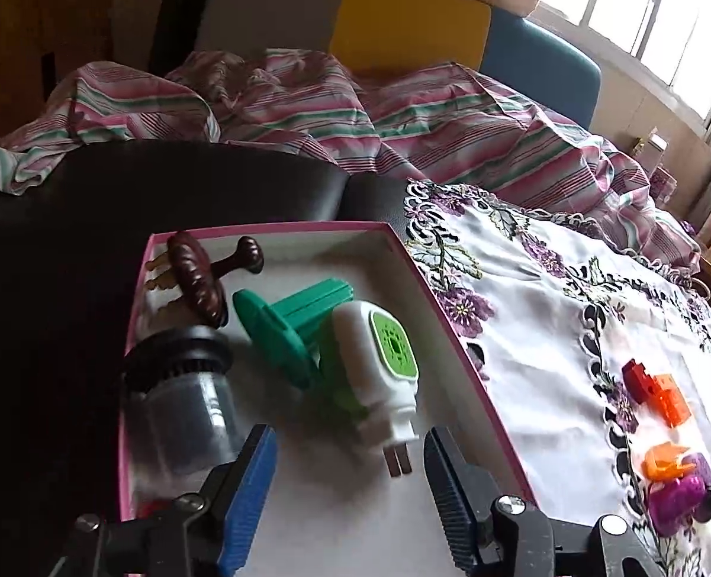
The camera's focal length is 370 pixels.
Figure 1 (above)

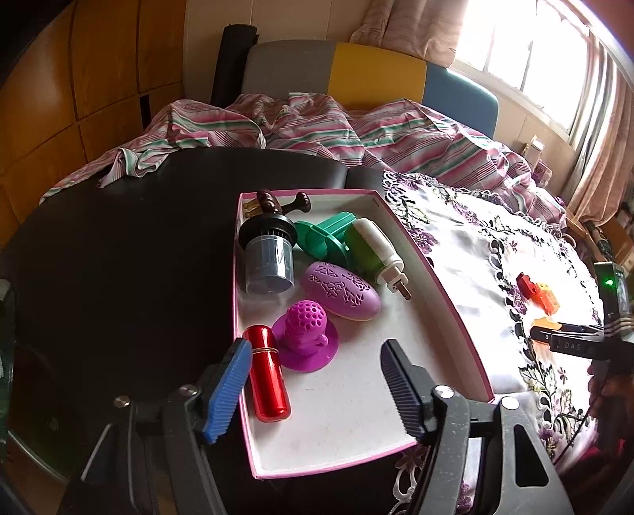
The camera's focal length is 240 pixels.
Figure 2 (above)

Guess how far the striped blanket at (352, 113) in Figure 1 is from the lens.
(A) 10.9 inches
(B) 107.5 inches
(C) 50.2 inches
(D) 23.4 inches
D
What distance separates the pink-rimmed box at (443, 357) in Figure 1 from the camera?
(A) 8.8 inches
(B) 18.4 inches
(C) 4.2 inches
A
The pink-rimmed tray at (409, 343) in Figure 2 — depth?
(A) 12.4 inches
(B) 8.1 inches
B
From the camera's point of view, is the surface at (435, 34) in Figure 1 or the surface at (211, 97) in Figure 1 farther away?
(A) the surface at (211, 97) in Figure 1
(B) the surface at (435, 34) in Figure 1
B
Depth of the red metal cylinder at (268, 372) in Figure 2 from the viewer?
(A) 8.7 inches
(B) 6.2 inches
B
